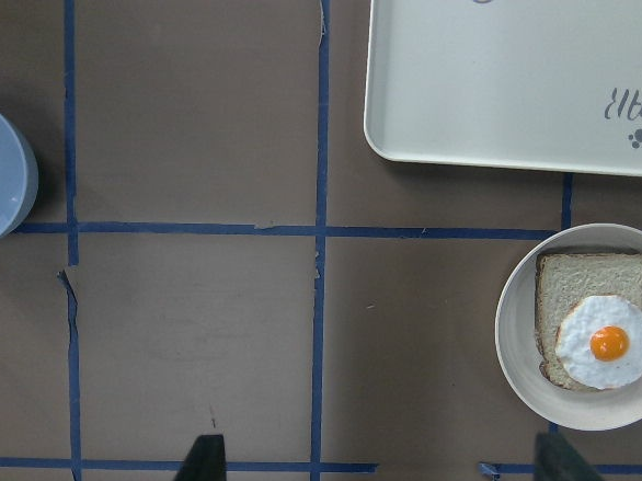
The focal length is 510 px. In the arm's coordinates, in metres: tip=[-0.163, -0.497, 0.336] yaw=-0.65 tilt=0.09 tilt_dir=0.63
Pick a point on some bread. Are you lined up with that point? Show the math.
Bread: at (568, 278)
Where the gripper would land: (343, 312)
Error right in the picture: about 0.212 m
Error up in the picture: about 0.030 m
Picture right, in the arm's axes = (cos(yaw), sin(yaw)) = (cos(-0.65), sin(-0.65)) = (0.796, -0.605)
Picture up, in the arm's axes = (-sin(yaw), cos(yaw)) = (0.605, 0.796)
Move = error right * picture right + error up * picture up = 0.212 * (0.796, -0.605) + 0.030 * (0.605, 0.796) = (0.187, -0.104) m
Target = tip + move = (-0.163, -0.497) + (0.187, -0.104) = (0.024, -0.601) m
Length of the move = sqrt(0.187^2 + (-0.104)^2) = 0.214 m
Lined up (within 0.02 m)? 0.214 >= 0.02, so no
